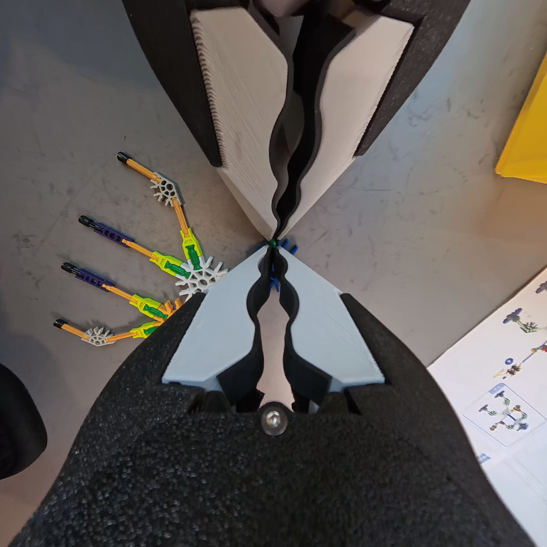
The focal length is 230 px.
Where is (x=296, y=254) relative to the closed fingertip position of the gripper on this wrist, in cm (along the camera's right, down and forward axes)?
(1.6, 0.1, 0.8)

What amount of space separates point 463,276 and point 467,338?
5.6cm

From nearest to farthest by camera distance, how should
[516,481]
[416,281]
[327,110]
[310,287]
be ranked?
[327,110], [310,287], [416,281], [516,481]

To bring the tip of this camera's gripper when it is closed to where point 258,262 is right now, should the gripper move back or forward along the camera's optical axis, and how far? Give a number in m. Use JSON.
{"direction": "back", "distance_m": 0.036}

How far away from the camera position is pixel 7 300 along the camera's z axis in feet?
0.541

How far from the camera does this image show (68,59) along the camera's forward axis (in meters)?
0.122

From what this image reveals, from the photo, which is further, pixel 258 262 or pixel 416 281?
pixel 416 281

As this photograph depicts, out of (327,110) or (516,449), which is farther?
(516,449)

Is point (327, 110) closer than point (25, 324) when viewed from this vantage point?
Yes

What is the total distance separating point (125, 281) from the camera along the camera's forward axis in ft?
0.535

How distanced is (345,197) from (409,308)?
0.099 m

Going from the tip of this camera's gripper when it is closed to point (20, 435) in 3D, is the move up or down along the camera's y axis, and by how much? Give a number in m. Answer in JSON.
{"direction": "down", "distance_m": 0.148}

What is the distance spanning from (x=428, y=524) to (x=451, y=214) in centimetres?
17.0

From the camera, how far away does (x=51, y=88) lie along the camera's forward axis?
0.126 m

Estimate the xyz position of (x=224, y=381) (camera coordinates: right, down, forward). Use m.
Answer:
(-0.014, 0.031, 0.066)

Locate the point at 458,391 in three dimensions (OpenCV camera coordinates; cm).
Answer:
(16.5, 10.4, 20.4)

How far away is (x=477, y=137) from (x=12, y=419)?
0.391m

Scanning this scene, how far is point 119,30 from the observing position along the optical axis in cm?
11.9

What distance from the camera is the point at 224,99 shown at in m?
0.069

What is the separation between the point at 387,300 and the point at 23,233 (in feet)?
0.839

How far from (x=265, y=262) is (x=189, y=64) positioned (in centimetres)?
8.0

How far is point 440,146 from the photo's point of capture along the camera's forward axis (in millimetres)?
141

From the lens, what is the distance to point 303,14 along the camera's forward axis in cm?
7.9

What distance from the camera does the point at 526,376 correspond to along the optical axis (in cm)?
20.0

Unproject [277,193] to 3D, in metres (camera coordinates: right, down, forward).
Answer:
(0.002, -0.037, 0.105)

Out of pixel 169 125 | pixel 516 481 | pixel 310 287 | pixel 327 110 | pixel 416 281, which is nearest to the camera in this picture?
pixel 327 110

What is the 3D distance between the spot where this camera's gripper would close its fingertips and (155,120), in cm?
10.2
